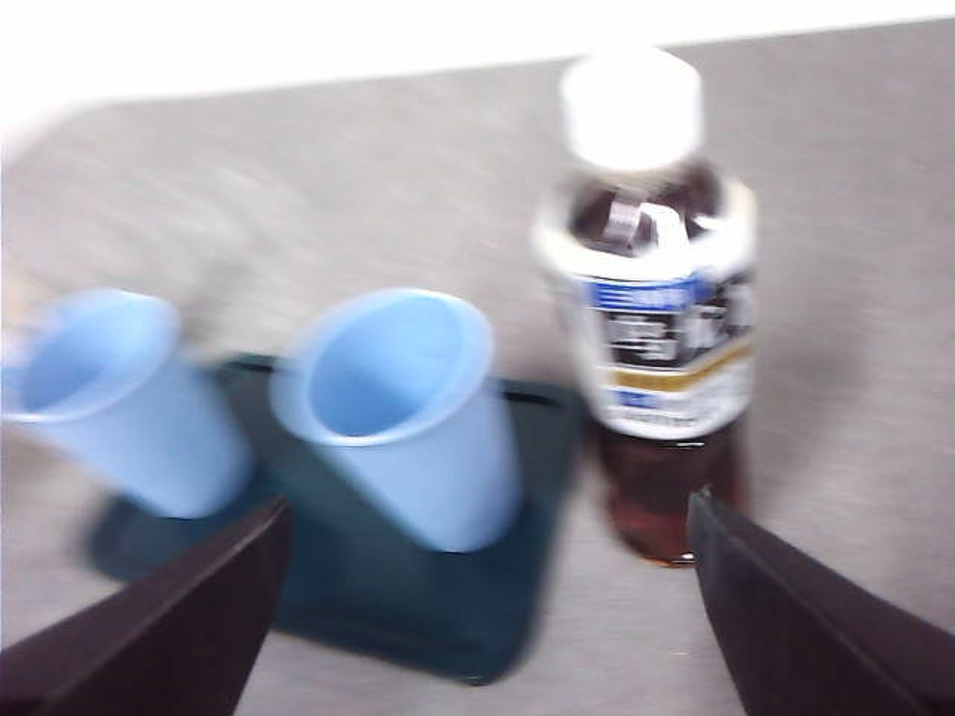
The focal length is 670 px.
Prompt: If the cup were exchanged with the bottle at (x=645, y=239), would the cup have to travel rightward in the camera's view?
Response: Yes.

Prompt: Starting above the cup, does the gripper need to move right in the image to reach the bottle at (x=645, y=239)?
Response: Yes.

